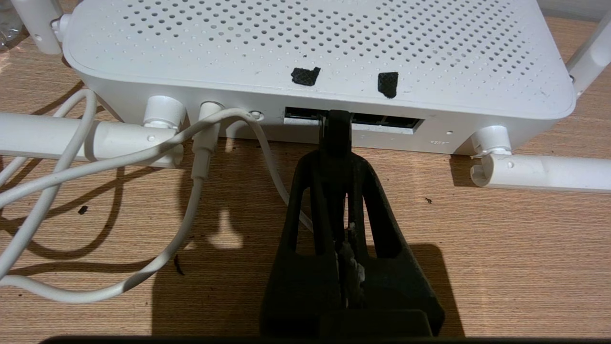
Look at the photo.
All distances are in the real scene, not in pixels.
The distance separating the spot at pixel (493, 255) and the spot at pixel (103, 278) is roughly 15 cm.
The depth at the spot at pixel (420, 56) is 12 cm.
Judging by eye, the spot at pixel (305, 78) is 11 cm from the camera.
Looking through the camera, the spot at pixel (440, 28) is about 13 cm away.
